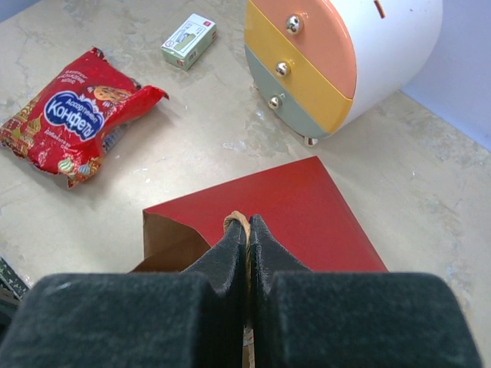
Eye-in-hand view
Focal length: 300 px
(1) Before I do anything, I need to know how wide the small white-green box is. Answer in a sentence.
Solution: To fit around the small white-green box, the fingers should spread 6.2 centimetres.
(2) From this vantage point, how far off is the small white-green box? Answer in a sentence.
Solution: The distance between the camera and the small white-green box comes out to 57.0 centimetres.
